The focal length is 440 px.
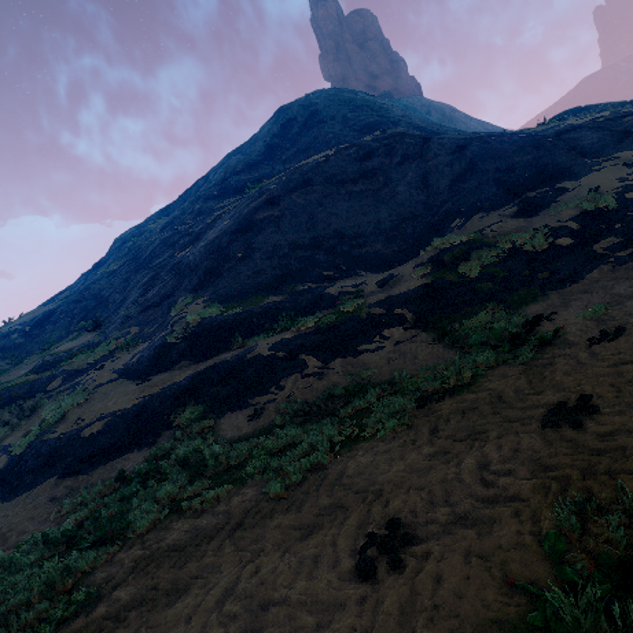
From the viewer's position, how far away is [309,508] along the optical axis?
5.33 m

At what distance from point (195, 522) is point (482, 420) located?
4.18 metres

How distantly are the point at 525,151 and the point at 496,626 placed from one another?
817 inches

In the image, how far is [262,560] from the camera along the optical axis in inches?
182

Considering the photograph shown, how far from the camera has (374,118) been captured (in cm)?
3509

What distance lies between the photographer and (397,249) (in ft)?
64.4

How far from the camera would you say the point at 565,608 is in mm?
2175

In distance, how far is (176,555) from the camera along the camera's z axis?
5.65 metres

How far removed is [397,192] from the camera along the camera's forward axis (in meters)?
21.3

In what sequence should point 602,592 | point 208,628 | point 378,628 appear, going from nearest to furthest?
point 602,592, point 378,628, point 208,628

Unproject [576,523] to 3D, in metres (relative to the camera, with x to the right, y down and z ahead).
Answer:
(1.83, 1.45, 3.04)

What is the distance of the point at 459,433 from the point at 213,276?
16.1 meters

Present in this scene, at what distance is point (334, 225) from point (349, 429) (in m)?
14.3

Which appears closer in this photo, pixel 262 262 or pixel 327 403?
pixel 327 403

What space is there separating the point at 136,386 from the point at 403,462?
11453 mm

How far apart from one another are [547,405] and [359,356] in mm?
6311

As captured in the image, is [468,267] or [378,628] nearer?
[378,628]

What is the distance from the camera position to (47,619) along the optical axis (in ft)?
16.8

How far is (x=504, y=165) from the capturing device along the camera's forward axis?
19215 mm

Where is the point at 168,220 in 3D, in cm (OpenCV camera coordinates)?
(-1171, -780, 3585)

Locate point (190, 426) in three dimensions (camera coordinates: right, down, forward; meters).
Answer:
(-3.05, 2.64, 11.31)

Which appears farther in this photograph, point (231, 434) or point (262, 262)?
point (262, 262)

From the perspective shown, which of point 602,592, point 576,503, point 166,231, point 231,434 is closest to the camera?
point 602,592
